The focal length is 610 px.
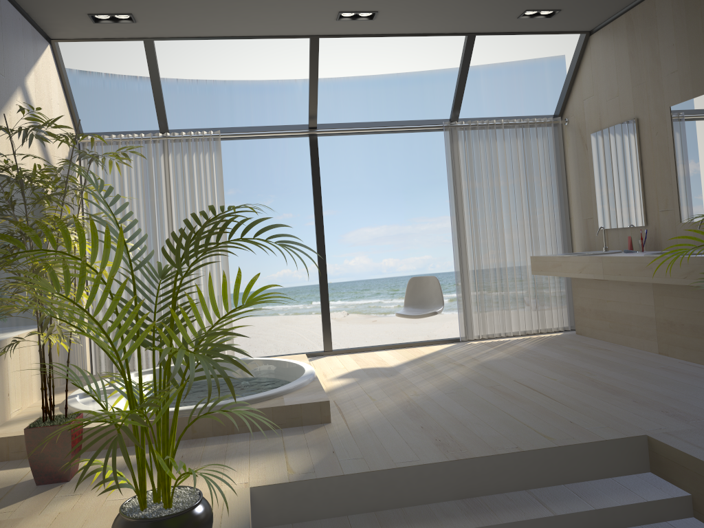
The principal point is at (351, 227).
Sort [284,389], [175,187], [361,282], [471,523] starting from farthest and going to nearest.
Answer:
[361,282], [175,187], [284,389], [471,523]

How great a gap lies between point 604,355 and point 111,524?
3.75m

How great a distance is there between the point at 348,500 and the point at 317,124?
379cm

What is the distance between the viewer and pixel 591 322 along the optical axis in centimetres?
552

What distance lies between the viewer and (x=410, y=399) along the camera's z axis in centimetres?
381

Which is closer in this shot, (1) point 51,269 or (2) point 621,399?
(1) point 51,269

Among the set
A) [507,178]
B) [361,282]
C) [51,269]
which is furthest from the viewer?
[361,282]

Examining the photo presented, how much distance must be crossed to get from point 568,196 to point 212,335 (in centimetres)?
505

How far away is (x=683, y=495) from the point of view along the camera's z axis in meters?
2.57

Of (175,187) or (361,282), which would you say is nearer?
(175,187)

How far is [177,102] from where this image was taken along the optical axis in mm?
15236

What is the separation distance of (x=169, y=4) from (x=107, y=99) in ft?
36.8

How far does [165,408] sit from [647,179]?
429cm

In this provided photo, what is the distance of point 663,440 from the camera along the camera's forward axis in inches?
108

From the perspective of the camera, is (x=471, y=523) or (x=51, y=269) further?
(x=471, y=523)

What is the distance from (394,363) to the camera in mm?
5012

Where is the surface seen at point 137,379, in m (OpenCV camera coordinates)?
(-1.57, 1.11, 4.47)

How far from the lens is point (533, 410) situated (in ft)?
11.1

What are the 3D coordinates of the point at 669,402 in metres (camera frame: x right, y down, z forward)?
(1.74, 0.96, 3.34)

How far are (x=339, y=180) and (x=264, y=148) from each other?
7.01 ft

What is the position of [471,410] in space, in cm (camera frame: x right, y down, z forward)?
(68, 104, 345)

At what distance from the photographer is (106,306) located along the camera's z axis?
17.1ft

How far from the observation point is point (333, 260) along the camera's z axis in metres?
16.0
